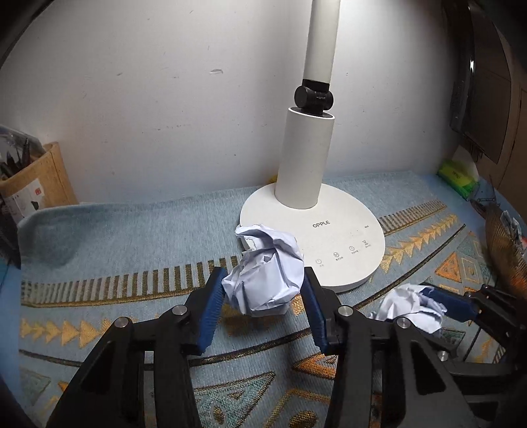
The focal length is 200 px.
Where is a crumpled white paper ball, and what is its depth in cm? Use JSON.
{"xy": [266, 273], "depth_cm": 9.6}
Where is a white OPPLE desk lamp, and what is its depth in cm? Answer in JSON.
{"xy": [313, 237], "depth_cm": 18.2}
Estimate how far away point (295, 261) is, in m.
0.102
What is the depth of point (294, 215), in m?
0.204
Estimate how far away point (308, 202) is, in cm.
21.0
